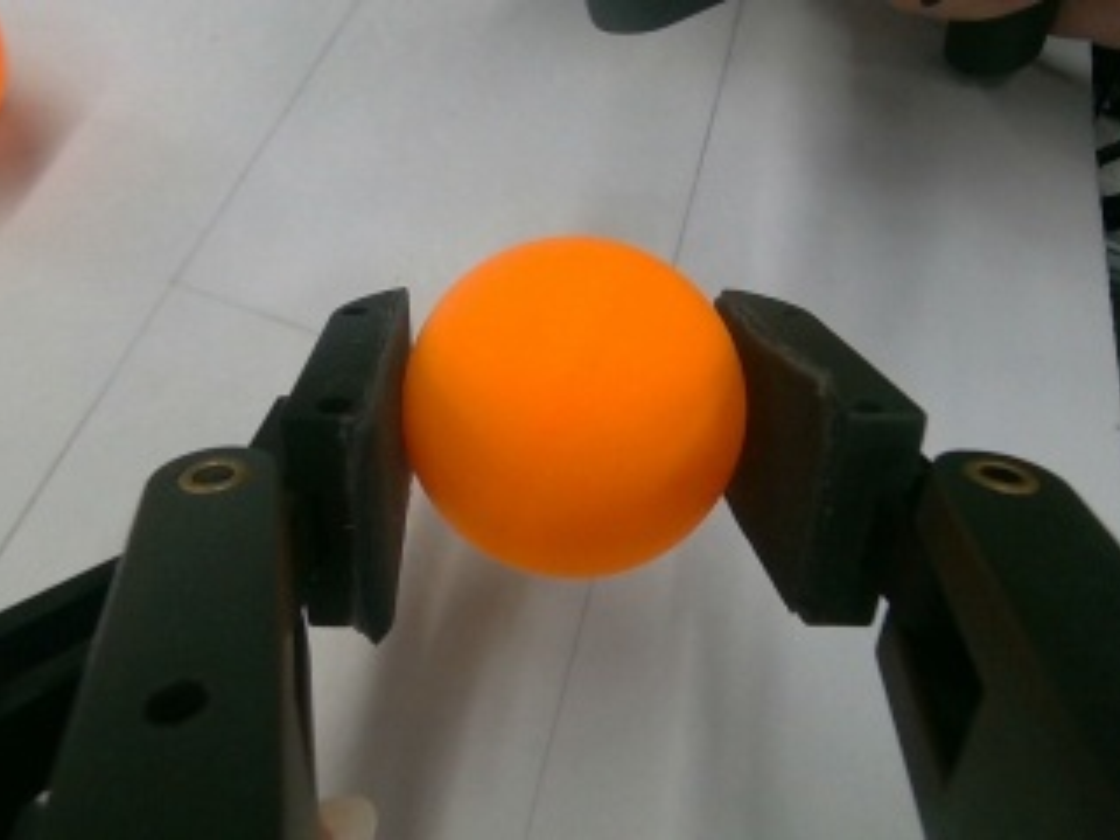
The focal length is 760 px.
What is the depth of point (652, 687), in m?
0.127
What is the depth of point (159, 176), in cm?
15.5
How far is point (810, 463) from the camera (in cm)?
7.9
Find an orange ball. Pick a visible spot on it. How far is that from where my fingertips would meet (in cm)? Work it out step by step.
Where the fingertips would meet: pixel (547, 387), depth ≈ 10.8 cm
Orange ball: pixel (572, 411), depth ≈ 7.0 cm
Ahead = object depth − fingertip depth = 7.0 − 10.8 = -3.8 cm
Right of the fingertips ≈ 0.1 cm
Down from the fingertips ≈ 0.4 cm
Straight-line distance = √(ahead² + right² + down²) = √((-3.8)² + 0.1² + 0.4²) = 3.8 cm
